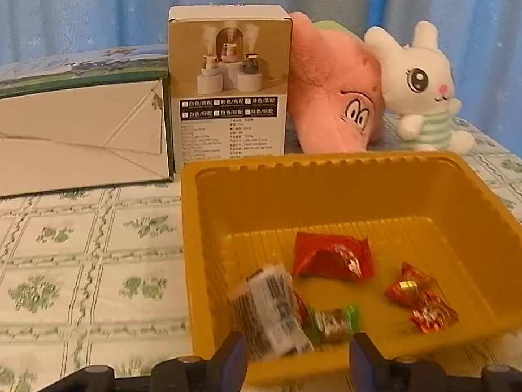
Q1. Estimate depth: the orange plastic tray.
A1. 34 cm

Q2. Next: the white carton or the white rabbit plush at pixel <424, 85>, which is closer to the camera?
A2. The white carton

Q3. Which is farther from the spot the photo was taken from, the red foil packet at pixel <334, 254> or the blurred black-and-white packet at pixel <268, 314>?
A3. The red foil packet

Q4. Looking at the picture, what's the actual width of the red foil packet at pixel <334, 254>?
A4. 4 cm

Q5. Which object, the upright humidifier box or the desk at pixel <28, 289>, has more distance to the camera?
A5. The upright humidifier box

